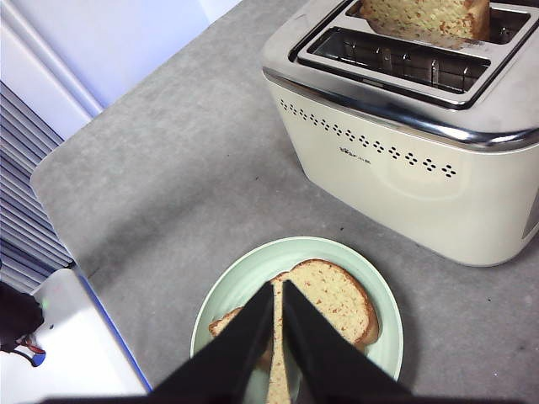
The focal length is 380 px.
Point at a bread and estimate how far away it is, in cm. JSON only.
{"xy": [463, 18], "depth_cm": 27.4}
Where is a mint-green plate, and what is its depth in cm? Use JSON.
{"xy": [275, 257], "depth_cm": 41.2}
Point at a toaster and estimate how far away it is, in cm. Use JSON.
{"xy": [416, 130], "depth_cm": 24.7}
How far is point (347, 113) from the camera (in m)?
0.286
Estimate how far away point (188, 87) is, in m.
0.710
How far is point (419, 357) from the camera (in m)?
0.328
